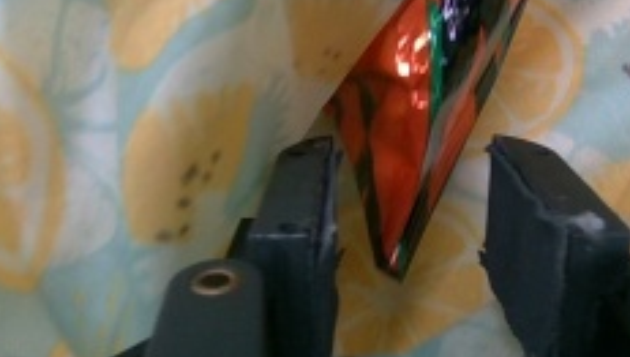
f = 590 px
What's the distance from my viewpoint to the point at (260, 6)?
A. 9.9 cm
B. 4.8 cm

A. 9.9 cm

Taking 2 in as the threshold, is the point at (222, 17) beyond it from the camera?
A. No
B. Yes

B. Yes

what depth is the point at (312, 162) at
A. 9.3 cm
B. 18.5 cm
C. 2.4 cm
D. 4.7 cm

A. 9.3 cm

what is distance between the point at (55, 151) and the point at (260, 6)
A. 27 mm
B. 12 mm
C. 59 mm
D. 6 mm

C. 59 mm

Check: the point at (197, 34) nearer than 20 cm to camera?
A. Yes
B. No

A. Yes

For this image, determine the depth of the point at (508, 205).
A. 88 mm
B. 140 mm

A. 88 mm

